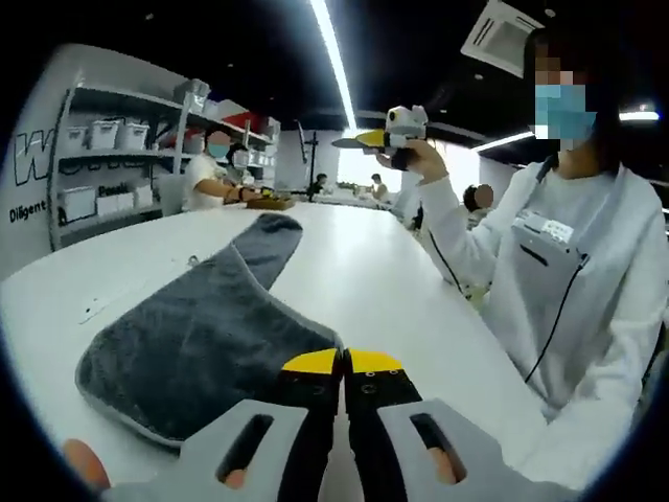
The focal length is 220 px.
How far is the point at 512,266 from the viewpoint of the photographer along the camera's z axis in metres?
0.286

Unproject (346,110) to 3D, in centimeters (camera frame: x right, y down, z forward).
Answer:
(15.7, -294.6, 399.2)

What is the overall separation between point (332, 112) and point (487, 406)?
5925 mm

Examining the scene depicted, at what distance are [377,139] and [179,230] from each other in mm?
718

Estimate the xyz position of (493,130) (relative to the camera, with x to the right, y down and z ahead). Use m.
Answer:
(3.581, -2.785, 3.622)

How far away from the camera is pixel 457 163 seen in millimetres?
5273

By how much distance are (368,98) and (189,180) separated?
14.477 ft

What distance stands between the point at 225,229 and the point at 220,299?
513mm

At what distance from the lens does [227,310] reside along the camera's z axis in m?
0.255

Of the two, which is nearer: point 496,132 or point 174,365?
point 174,365

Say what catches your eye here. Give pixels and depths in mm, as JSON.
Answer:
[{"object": "white table", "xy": [366, 273], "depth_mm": 453}, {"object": "grey towel", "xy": [199, 345], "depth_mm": 182}]

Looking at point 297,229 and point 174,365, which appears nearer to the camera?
point 174,365

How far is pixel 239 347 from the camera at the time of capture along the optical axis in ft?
0.648

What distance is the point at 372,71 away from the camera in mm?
2854

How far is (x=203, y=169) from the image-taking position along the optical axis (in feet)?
4.036

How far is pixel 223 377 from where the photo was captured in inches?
6.23

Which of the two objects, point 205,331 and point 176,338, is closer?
point 176,338

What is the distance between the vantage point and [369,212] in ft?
5.297
